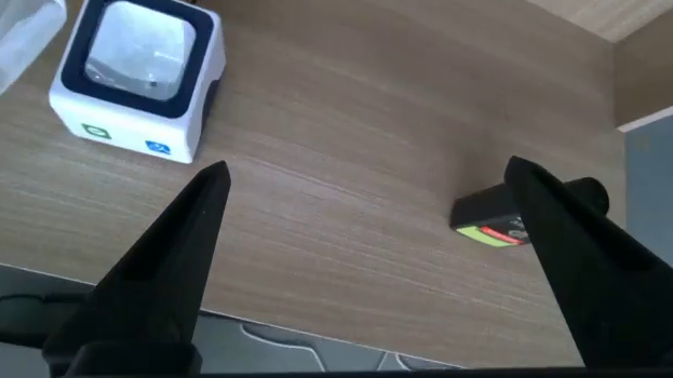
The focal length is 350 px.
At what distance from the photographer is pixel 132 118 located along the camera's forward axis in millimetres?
253

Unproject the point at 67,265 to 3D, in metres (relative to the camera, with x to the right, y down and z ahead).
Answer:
(-0.200, 0.057, 0.260)

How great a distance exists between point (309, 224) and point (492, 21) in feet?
1.18

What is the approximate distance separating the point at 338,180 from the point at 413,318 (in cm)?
14.6

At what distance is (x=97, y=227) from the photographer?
272 mm

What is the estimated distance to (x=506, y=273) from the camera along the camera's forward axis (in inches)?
14.52

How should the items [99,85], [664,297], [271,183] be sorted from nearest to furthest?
[664,297]
[99,85]
[271,183]

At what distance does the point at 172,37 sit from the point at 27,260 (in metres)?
0.19

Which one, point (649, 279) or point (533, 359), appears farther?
point (533, 359)

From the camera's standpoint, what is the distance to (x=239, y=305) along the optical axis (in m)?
0.29

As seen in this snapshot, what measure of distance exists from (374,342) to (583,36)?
509 millimetres

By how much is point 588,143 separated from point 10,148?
59.9 centimetres

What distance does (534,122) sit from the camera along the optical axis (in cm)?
43.1

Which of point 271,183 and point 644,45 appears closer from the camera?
point 271,183

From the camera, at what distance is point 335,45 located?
0.38m

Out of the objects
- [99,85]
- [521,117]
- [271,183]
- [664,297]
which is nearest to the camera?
[664,297]

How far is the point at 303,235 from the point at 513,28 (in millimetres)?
392

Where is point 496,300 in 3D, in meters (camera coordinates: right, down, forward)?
(0.162, 0.114, 0.358)

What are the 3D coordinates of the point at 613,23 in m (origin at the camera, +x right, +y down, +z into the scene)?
(0.372, -0.223, 0.470)

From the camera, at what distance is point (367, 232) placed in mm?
334

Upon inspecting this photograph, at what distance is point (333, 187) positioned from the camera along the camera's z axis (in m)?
0.34

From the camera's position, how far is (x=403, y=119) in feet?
1.24

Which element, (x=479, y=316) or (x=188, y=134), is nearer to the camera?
(x=188, y=134)
